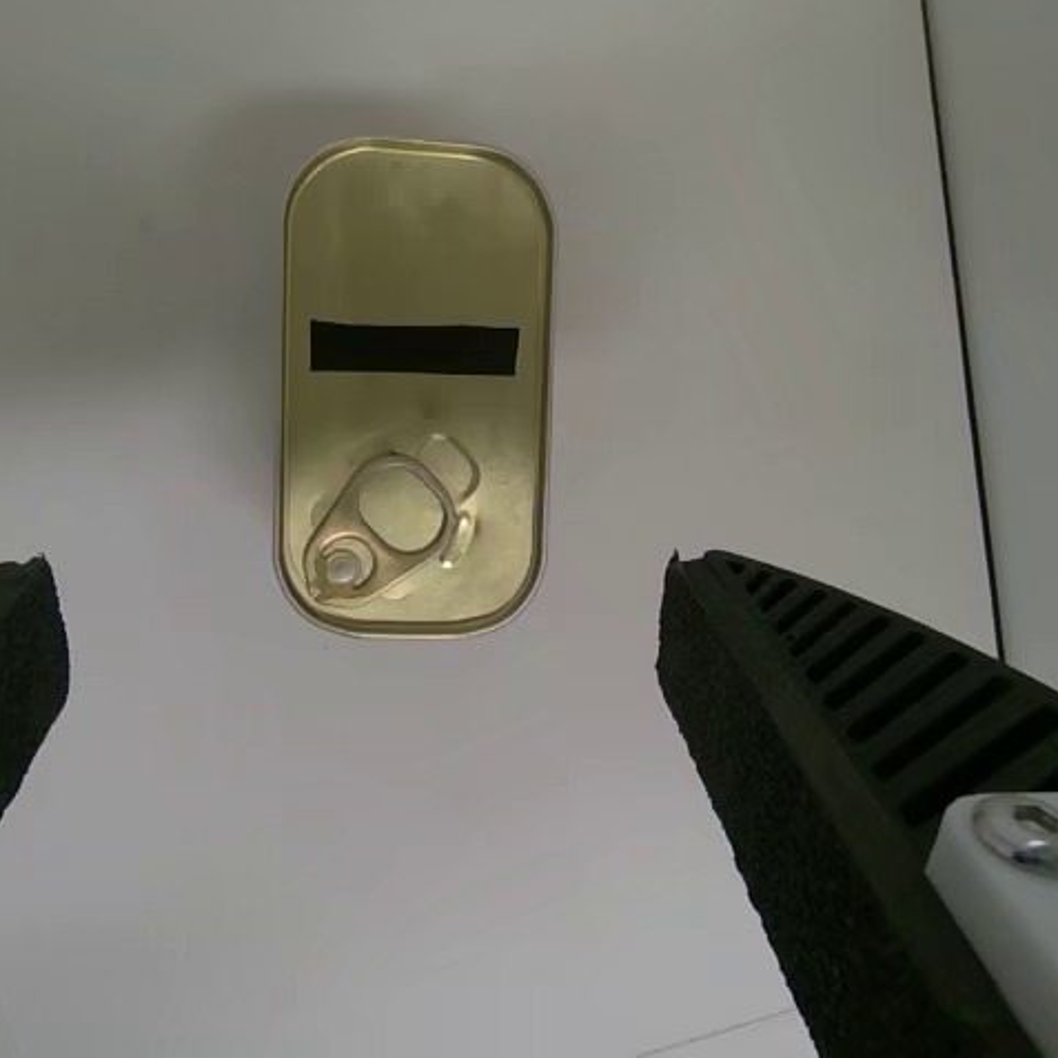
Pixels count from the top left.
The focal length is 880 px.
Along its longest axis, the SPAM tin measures 10.0 centimeters.
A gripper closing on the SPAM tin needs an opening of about 5.5 centimeters.
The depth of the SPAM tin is 18.0 centimeters.
